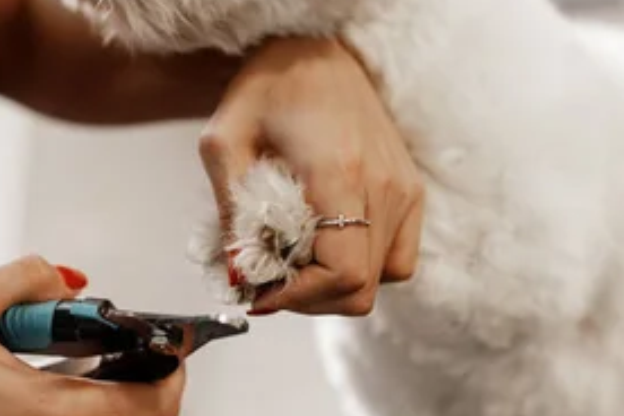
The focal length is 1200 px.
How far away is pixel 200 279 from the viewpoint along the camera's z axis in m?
0.60

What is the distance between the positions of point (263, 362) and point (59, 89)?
1.79m

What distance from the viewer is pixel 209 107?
0.69m

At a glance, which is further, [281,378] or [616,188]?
[281,378]

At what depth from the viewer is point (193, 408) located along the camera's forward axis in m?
2.55

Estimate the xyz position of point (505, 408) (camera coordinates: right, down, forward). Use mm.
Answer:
(105, 109, 665)

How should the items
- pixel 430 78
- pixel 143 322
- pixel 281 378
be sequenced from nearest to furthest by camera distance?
pixel 143 322, pixel 430 78, pixel 281 378

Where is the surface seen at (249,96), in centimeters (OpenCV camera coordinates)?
(-3, -5, 58)

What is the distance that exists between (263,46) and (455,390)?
0.22m

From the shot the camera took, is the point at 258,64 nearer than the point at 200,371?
Yes

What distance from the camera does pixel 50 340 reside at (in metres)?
0.51

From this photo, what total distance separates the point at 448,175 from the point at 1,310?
0.79 feet

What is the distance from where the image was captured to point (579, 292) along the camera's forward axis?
0.64 meters

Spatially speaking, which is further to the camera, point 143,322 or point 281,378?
point 281,378

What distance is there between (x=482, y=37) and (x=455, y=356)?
17 centimetres

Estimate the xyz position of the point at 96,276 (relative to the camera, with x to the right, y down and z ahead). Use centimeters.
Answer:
(-41, 13, 228)

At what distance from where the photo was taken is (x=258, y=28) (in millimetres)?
611

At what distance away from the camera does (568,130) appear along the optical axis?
0.65 meters

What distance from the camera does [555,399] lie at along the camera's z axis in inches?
26.0

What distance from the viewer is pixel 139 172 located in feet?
7.95

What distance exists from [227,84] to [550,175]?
0.60ft

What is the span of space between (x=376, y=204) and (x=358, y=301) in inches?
1.9

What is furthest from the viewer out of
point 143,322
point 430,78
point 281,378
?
point 281,378
